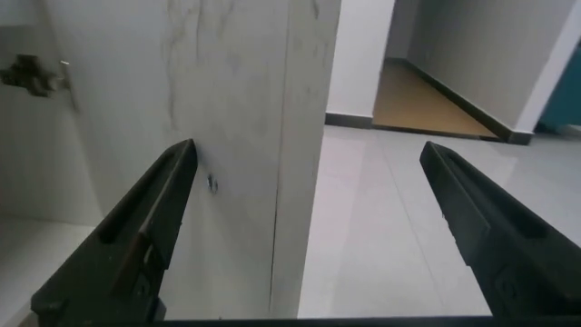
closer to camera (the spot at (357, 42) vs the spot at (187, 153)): the spot at (187, 153)
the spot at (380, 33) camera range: 1.34 m
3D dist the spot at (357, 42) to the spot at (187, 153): 1.41 m
